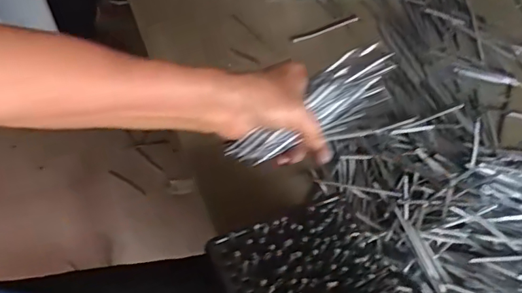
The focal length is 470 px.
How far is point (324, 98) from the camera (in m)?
0.409
